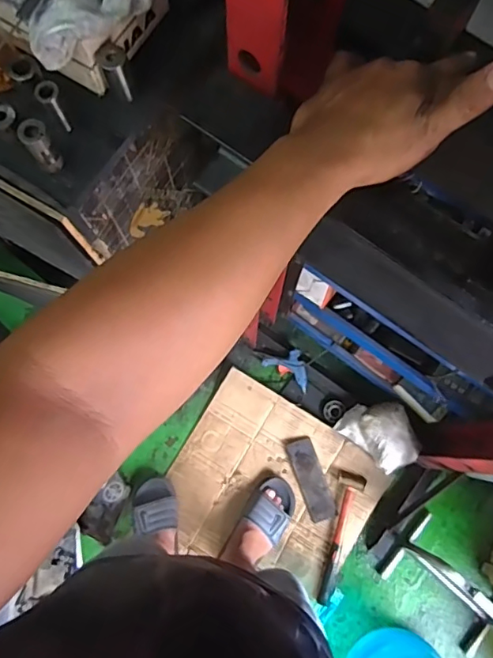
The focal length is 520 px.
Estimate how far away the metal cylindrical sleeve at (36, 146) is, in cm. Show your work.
Opposite edges: (22, 121), (61, 169)
Physical size across the view ~ 6.3 cm
Size in the image = sqrt((61 - 22)**2 + (169 - 121)**2) = 62 px
Distance = focal length * physical size / size in the image = 520 * 6.3 / 62 = 52.8 cm
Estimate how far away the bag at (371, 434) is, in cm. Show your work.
Opposite edges: (354, 405), (417, 459)
Physical size across the view ~ 21.1 cm
Size in the image = sqrt((417 - 354)**2 + (459 - 405)**2) = 83 px
Distance = focal length * physical size / size in the image = 520 * 21.1 / 83 = 132.2 cm
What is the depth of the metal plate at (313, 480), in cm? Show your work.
Opposite edges: (295, 438), (326, 520)
Physical size across the view ~ 22.9 cm
Size in the image = sqrt((326 - 295)**2 + (520 - 438)**2) = 88 px
Distance = focal length * physical size / size in the image = 520 * 22.9 / 88 = 135.3 cm
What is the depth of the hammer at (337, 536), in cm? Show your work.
Opposite edges: (350, 474), (326, 605)
Physical size across the view ~ 33.8 cm
Size in the image = sqrt((350 - 326)**2 + (605 - 474)**2) = 133 px
Distance = focal length * physical size / size in the image = 520 * 33.8 / 133 = 132.2 cm
